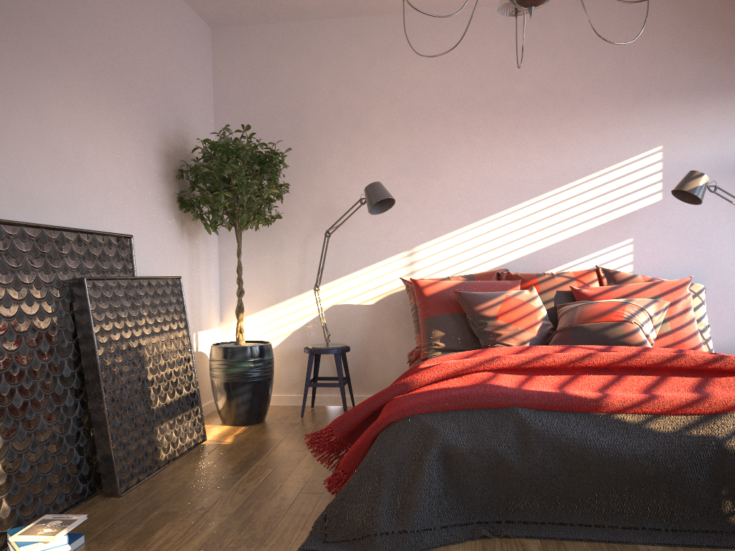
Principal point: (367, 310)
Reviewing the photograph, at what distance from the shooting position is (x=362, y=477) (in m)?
2.44

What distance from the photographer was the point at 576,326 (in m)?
3.66

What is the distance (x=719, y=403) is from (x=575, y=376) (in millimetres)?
547

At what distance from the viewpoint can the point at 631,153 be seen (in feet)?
14.8

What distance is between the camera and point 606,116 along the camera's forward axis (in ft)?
14.8

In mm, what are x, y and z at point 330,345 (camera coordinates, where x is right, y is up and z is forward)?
(-267, -253, 4590)

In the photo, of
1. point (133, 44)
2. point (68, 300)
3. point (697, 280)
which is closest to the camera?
point (68, 300)

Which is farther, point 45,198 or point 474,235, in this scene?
point 474,235

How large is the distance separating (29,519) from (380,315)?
2.82 meters

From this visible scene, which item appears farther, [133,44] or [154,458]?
[133,44]

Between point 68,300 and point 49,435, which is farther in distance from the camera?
point 68,300

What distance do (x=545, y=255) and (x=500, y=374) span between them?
2.13 metres

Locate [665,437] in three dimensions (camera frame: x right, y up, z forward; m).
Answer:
(1.11, -0.47, 2.37)

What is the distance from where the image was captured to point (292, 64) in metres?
4.79

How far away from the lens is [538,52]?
454cm

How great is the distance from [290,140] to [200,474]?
2.67m

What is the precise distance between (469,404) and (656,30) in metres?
3.40

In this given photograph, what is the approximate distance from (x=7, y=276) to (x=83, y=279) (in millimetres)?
404

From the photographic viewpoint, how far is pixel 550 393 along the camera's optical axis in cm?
252

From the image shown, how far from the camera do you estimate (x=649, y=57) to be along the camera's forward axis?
175 inches

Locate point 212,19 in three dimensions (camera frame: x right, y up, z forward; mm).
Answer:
(-1142, 2153, 4694)

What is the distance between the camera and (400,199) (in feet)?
15.5

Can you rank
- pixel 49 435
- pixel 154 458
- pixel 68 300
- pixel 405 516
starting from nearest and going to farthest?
pixel 405 516
pixel 49 435
pixel 68 300
pixel 154 458
